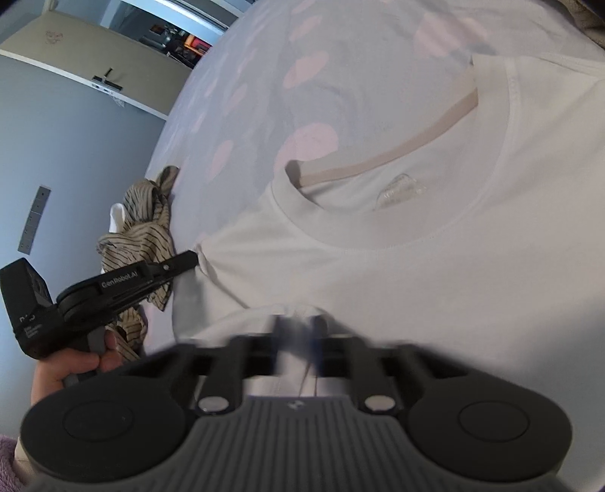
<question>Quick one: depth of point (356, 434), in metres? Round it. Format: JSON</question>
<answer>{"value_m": 0.05}</answer>
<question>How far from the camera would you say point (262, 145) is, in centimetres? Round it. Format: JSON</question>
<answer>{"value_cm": 30}</answer>
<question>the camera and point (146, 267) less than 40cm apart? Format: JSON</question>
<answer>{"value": true}</answer>
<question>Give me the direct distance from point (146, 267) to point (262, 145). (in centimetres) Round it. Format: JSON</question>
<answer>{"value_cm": 18}</answer>
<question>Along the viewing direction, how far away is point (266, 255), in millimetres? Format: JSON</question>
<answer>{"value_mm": 220}</answer>
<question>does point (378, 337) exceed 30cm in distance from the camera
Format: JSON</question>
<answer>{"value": false}</answer>
